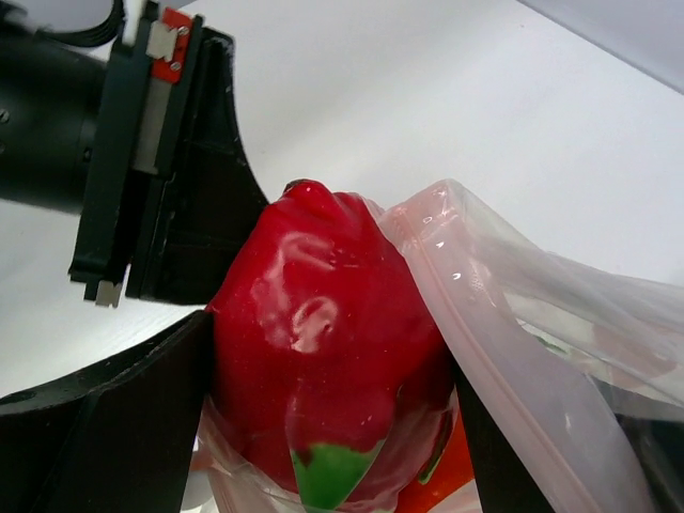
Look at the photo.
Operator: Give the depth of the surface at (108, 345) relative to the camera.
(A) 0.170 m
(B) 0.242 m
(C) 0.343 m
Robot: C
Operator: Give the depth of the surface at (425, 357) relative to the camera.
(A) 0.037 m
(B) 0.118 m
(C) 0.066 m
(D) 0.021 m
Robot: B
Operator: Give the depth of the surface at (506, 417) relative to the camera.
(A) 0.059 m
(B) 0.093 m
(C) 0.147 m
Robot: B
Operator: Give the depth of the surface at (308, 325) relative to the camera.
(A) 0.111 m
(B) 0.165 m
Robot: A
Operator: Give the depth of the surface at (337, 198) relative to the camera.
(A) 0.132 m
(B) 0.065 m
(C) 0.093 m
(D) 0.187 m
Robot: A
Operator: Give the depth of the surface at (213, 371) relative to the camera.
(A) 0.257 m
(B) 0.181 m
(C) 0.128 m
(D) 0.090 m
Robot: C
